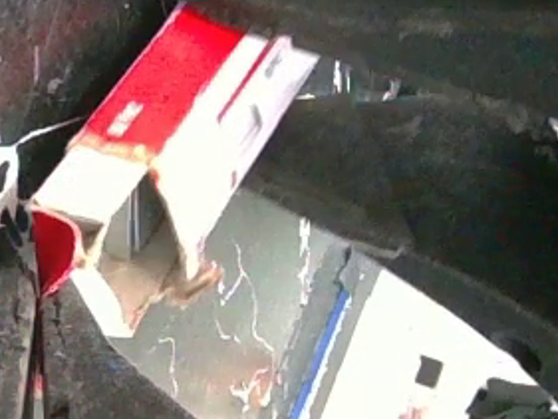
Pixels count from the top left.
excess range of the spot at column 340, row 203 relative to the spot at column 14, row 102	4.7 cm
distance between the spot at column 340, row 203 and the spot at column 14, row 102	7.2 cm
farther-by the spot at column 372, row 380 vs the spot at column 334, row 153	43.3 cm
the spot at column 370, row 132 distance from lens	19.3 cm
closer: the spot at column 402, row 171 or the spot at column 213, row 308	the spot at column 402, row 171
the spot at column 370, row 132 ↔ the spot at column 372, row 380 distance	44.9 cm
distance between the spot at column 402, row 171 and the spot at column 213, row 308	9.1 cm
